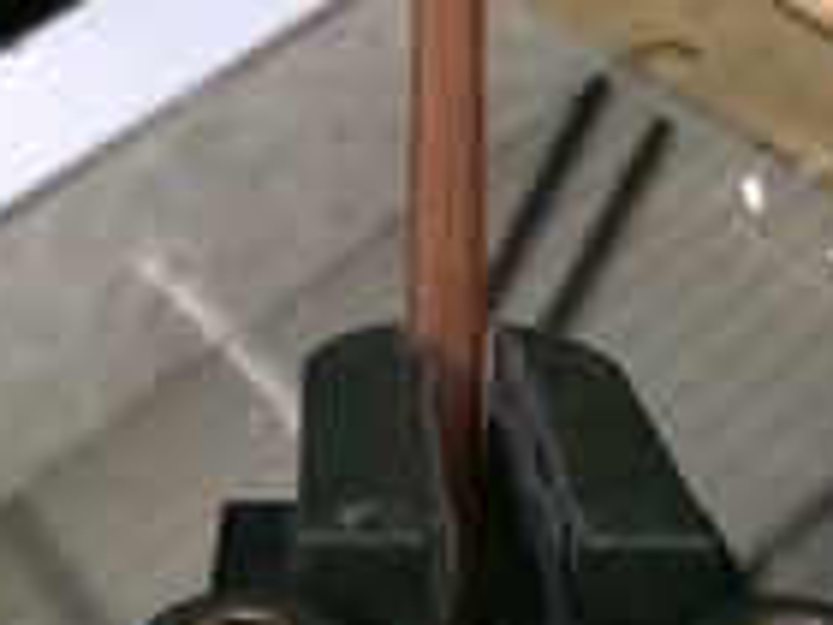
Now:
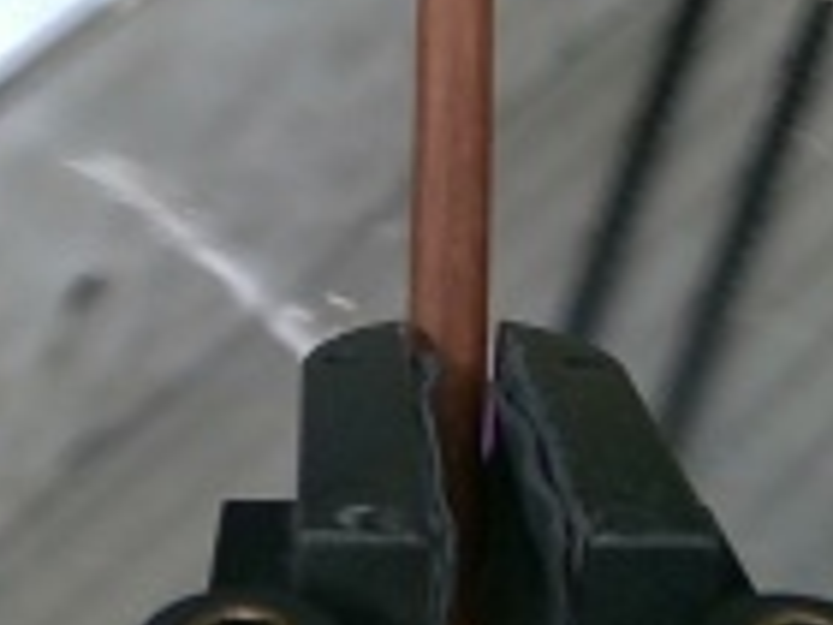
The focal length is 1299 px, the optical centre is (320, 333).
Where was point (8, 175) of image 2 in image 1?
[135, 185]
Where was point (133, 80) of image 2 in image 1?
[209, 136]
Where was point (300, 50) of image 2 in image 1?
[311, 128]
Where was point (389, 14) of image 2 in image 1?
[369, 111]
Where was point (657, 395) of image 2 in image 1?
hidden
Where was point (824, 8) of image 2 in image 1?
[660, 125]
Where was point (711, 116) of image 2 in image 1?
[586, 189]
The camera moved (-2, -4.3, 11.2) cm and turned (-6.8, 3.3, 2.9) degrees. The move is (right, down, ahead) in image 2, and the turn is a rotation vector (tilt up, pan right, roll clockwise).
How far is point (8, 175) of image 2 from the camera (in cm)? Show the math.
Match in image 1: (135, 185)
Lens distortion: small
Without the rotation = (135, 185) rotated by (6.8, -3.3, -2.9) degrees = (42, 35)
Disparity in y = 35 - 175 = -140 px
Pixels from centre = 35 - 333 = -298 px
Depth = (focal length * move down - pixels from centre * move ahead) / disparity = (1299 * (-4.3) - (-298) * 11.2) / (-140) = (-5585.7 - (-3337.6)) / (-140) = -2248.1 / (-140) = 16.1 cm
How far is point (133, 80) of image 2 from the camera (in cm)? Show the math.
Match in image 1: (209, 136)
Lens distortion: small
Without the rotation = (209, 136) rotated by (6.8, -3.3, -2.9) degrees = (115, -19)
Disparity in y = -19 - 80 = -99 px
Pixels from centre = -19 - 333 = -352 px
Depth = (focal length * move down - pixels from centre * move ahead) / disparity = (1299 * (-4.3) - (-352) * 11.2) / (-99) = (-5585.7 - (-3942.4)) / (-99) = -1643.3 / (-99) = 16.6 cm
